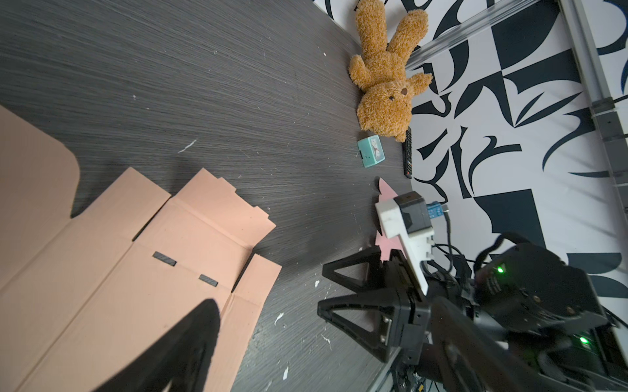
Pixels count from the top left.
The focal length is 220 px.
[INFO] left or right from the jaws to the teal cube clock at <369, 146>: right
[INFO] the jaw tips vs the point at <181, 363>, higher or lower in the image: higher
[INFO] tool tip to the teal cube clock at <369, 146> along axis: 41 cm
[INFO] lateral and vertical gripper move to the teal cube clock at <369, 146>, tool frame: 11 cm to the right / 6 cm down
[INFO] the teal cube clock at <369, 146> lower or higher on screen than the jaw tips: higher
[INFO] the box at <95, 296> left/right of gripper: left
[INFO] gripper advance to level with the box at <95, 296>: 5 cm
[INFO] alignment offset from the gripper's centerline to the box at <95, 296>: 17 cm to the left / 5 cm down
